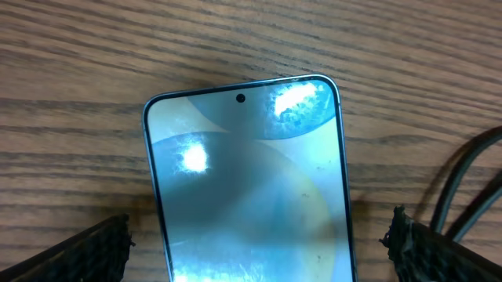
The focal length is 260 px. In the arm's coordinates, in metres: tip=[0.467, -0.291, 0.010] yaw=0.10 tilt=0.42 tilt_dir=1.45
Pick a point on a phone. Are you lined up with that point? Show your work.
Phone: pixel (245, 138)
Spot straight below the gripper: (247, 226)
Error right in the image ≈ -0.001 m
Error up in the image ≈ 0.035 m
Image right, in the arm's axes = (cos(yaw), sin(yaw)) = (cos(0.10), sin(0.10)) = (0.995, 0.100)
Image up, in the arm's axes = (-sin(yaw), cos(yaw)) = (-0.100, 0.995)
Move = error right · image right + error up · image up = -0.001 · (0.995, 0.100) + 0.035 · (-0.100, 0.995) = (-0.004, 0.035) m
New position = tip + move = (0.467, -0.291) + (-0.004, 0.035) = (0.463, -0.256) m
Distance to move = √((-0.004)² + 0.035²) = 0.035 m
Lined up (within 0.02 m)? 0.035 ≥ 0.02, so no
